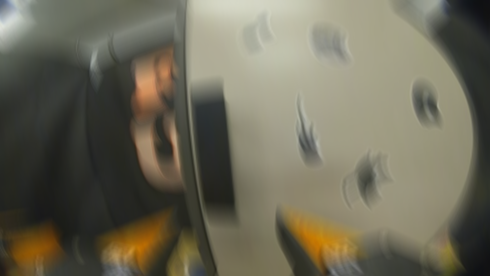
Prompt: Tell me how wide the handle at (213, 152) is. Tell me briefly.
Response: Looks like 1.3 inches.

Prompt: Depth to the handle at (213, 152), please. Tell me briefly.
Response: Its depth is about 7.1 inches.

